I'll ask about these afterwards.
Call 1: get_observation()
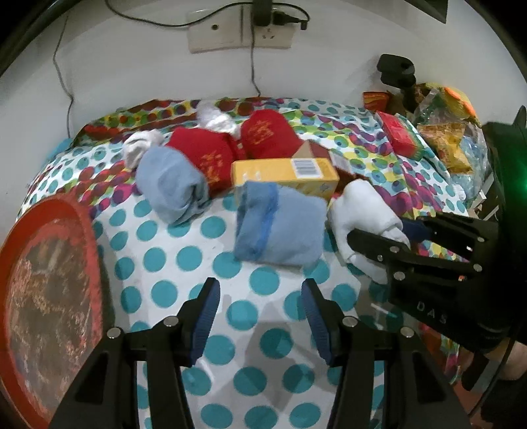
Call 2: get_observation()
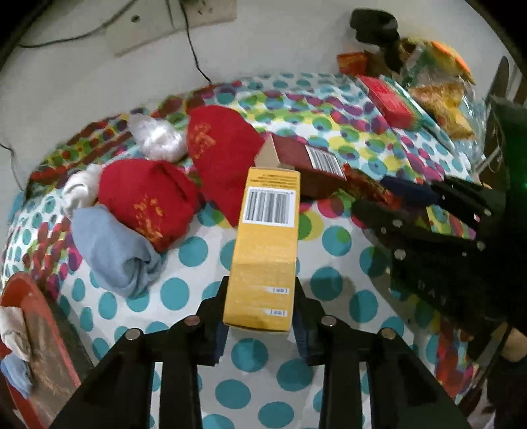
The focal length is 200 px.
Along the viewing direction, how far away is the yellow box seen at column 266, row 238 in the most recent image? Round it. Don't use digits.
ten centimetres
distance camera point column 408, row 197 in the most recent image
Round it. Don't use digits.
fourteen centimetres
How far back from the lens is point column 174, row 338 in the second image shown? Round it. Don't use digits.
six centimetres
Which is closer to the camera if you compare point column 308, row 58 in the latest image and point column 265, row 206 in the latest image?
point column 265, row 206 in the latest image
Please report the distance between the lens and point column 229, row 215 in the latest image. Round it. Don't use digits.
fourteen centimetres
